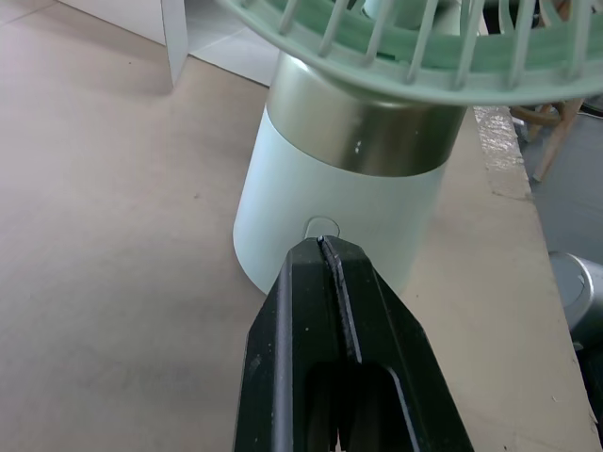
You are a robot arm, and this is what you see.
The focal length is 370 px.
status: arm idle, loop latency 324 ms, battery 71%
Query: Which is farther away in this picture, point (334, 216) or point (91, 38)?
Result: point (91, 38)
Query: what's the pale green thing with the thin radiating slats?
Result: It looks like the slatted grille of a fan.
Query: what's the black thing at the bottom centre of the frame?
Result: the gripper's fingers
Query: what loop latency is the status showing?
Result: 324 ms
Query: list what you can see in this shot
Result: A green fan grille, a pale cylindrical base with a metallic band, black gripper fingers, a beige tabletop, some white panels, a metallic cylinder off to the right and some wooden legs behind.
